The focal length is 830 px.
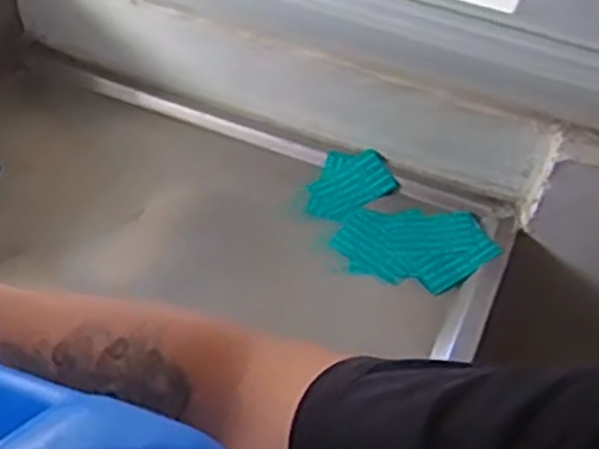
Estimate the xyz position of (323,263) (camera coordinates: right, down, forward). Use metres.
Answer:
(0.023, 0.038, 0.799)

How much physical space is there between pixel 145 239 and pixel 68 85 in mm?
216

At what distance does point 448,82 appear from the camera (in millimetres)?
758

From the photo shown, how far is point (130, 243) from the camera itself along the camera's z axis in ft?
2.723

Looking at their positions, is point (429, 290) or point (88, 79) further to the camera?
point (88, 79)

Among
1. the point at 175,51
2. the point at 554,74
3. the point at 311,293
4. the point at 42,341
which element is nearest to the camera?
the point at 42,341

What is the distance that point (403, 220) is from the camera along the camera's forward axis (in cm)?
80.6

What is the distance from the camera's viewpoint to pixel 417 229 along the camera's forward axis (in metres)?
0.805

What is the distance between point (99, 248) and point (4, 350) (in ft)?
1.390

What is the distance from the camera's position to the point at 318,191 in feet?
2.756

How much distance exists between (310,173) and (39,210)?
0.282 meters

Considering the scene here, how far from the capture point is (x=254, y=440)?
38.1cm

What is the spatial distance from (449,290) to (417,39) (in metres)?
0.230

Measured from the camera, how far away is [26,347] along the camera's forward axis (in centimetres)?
42.9

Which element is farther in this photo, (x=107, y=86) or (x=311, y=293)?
(x=107, y=86)

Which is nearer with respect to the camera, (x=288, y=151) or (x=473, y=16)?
(x=473, y=16)

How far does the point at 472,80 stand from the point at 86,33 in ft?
1.411

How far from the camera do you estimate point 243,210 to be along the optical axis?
833mm

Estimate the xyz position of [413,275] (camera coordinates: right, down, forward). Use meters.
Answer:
(0.107, 0.048, 0.781)

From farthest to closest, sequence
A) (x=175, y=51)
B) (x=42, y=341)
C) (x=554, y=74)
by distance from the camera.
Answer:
1. (x=175, y=51)
2. (x=554, y=74)
3. (x=42, y=341)

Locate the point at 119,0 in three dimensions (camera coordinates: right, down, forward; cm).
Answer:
(-18.5, -23.0, 85.1)

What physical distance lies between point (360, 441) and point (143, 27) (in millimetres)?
641

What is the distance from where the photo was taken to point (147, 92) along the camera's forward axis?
2.932ft
